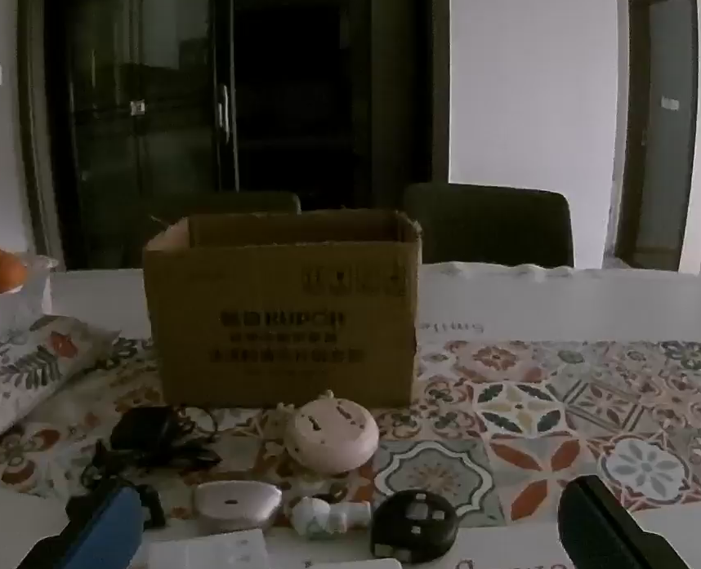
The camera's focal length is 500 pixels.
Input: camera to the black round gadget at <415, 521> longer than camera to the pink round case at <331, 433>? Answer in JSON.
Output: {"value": false}
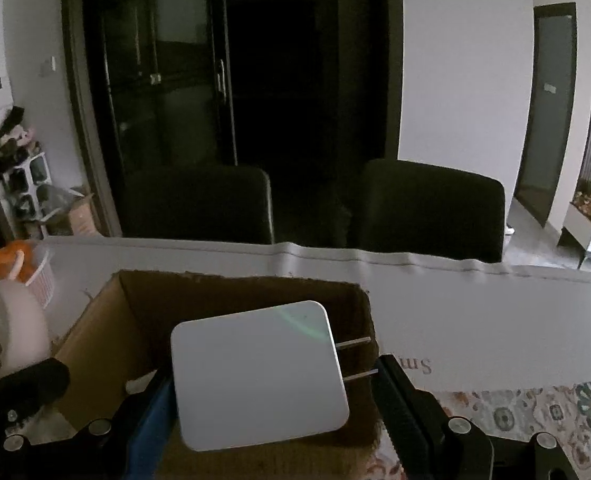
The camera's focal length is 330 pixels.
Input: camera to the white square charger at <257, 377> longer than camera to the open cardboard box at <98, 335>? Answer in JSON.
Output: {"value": false}
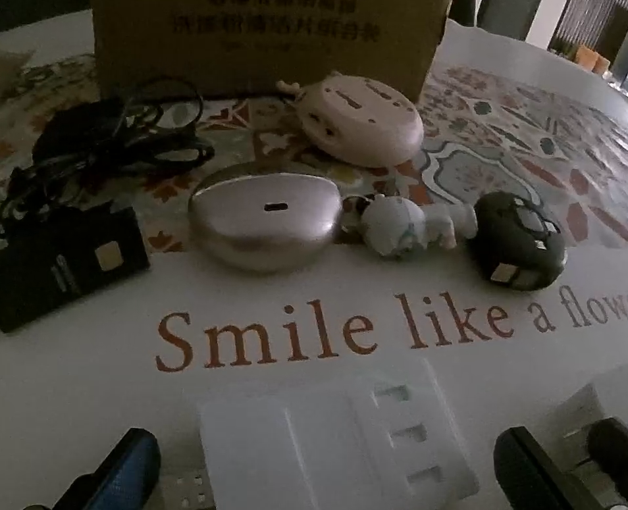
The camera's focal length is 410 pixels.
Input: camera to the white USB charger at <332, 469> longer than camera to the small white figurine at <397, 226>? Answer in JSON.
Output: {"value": false}
